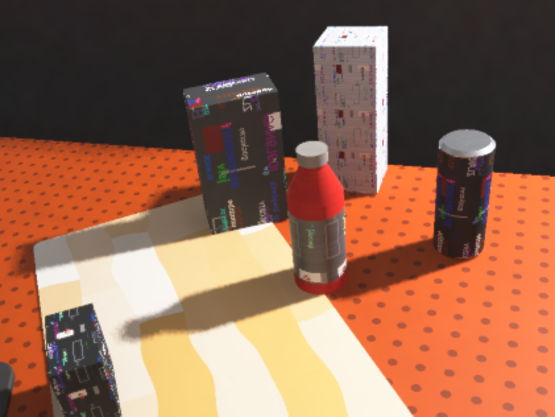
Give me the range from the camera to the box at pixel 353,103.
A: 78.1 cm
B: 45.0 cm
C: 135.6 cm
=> A: 78.1 cm
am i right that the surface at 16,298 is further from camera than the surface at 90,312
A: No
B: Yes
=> B: Yes
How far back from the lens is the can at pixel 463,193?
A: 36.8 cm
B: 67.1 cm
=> B: 67.1 cm
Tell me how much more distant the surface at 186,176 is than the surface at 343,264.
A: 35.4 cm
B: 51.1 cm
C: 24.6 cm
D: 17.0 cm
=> C: 24.6 cm
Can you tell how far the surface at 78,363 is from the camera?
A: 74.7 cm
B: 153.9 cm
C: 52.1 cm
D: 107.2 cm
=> C: 52.1 cm
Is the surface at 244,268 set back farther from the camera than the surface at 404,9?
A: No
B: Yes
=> A: No
